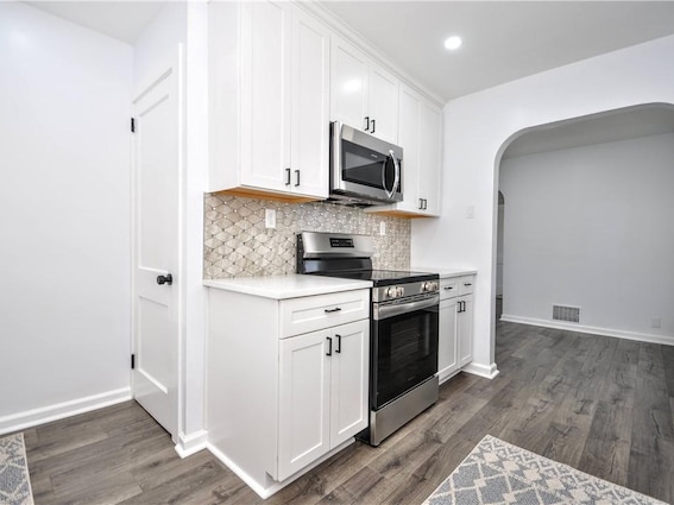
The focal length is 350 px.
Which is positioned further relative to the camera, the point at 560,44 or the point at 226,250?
the point at 560,44

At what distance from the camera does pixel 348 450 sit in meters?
1.91

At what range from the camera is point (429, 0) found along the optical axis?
204cm

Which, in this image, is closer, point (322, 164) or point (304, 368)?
point (304, 368)

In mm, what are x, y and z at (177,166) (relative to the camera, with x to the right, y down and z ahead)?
(-894, -479, 1914)

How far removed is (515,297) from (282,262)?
14.2ft

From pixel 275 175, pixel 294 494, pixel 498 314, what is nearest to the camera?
pixel 294 494

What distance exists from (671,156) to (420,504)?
5.05 m

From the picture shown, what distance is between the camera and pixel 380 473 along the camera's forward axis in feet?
5.65

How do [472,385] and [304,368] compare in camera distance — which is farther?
[472,385]

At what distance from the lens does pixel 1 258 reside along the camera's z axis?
1.97 metres

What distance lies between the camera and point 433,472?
5.72 ft

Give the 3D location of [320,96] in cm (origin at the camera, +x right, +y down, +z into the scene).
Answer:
(-10, -95, 212)

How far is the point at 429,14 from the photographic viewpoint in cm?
216

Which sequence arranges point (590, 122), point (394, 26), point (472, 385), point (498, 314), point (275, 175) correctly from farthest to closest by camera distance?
point (498, 314), point (590, 122), point (472, 385), point (394, 26), point (275, 175)

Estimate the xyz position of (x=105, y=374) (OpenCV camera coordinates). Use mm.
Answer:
(-1614, 851, 2365)

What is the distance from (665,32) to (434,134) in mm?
1611

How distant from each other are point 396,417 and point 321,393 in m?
0.68

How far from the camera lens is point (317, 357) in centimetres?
166

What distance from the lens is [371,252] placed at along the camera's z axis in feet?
9.80

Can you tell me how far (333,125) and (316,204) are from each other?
0.62 m

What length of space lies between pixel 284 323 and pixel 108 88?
2135 mm

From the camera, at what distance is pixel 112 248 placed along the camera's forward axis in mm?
2378
